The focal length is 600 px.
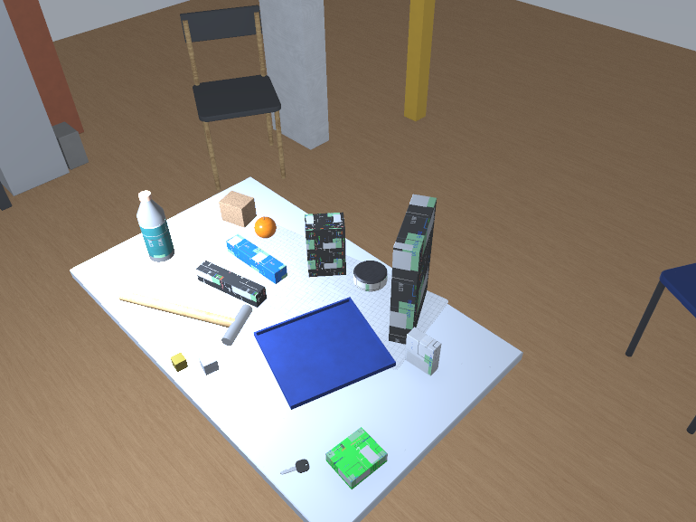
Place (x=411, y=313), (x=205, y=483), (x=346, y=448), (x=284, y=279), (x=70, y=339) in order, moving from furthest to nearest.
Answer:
(x=70, y=339) → (x=205, y=483) → (x=284, y=279) → (x=411, y=313) → (x=346, y=448)

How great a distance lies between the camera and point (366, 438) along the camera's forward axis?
115.5cm

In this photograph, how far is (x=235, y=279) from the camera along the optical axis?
1.468 meters

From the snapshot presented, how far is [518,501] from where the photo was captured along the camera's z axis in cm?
205.2

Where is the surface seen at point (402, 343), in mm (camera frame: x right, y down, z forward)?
(124, 187, 1361)

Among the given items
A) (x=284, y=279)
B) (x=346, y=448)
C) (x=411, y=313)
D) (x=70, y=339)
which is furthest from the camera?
(x=70, y=339)

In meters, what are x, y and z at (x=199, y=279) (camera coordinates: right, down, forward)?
(-0.376, 0.046, 1.518)

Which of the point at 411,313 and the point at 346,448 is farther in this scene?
the point at 411,313

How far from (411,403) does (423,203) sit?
424 mm

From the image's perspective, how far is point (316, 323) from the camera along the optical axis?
1409 millimetres

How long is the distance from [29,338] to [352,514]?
2090 millimetres

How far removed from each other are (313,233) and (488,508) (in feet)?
4.016

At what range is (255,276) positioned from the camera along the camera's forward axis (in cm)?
153.4

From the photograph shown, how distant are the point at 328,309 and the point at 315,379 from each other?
205 mm

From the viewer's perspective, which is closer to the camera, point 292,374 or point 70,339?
point 292,374

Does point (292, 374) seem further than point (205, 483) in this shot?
No

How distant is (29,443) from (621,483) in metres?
2.155

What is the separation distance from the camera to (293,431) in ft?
3.942

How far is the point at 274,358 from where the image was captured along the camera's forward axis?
1.333 metres

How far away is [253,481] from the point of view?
6.952ft

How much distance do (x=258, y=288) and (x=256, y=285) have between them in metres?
0.012

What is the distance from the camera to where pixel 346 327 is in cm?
139.7

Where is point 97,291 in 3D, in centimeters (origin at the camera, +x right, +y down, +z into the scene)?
(-62.7, 7.7, 150.1)
